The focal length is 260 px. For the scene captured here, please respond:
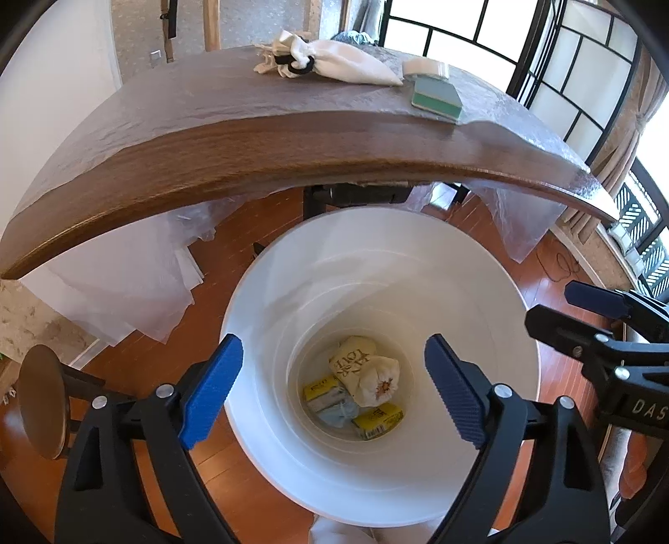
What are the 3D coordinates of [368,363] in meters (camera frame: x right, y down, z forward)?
(0.051, 0.124, 0.337)

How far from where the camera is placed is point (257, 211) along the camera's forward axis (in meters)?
1.223

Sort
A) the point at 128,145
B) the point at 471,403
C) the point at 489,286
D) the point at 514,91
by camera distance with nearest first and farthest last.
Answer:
1. the point at 471,403
2. the point at 128,145
3. the point at 489,286
4. the point at 514,91

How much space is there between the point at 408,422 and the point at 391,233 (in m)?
0.260

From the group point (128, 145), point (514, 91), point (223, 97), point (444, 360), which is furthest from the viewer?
point (514, 91)

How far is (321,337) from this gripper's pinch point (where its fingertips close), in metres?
0.202

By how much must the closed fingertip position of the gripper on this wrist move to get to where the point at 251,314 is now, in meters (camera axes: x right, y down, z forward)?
(-0.062, -0.003, 0.060)

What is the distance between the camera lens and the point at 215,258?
106.7 centimetres

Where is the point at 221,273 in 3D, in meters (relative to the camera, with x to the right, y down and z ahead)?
(-0.474, 0.002, 1.034)

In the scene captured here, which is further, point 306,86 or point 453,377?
point 306,86

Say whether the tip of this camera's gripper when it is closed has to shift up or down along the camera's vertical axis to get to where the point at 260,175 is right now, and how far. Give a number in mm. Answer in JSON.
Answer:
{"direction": "up", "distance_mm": 76}

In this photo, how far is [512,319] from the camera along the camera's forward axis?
0.662ft

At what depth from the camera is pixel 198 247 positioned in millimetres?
1083

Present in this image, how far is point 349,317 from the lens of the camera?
1.061ft

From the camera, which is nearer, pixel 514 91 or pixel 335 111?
pixel 335 111

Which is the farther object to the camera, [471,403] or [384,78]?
[384,78]

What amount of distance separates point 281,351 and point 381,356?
0.171 metres

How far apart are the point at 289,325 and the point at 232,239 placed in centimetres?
99.5

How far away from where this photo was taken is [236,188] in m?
0.100

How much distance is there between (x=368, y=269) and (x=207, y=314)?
876 millimetres

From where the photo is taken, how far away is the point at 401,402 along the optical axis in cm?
34.1

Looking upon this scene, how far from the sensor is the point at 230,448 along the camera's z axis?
694 mm

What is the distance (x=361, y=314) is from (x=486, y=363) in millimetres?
165

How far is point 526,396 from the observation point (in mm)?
160

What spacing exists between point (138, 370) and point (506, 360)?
1.151 m

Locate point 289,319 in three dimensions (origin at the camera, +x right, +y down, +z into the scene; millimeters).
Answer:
(-41, 45, 247)

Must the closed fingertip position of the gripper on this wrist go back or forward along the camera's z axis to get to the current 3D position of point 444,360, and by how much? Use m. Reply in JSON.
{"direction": "back", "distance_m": 0.043}
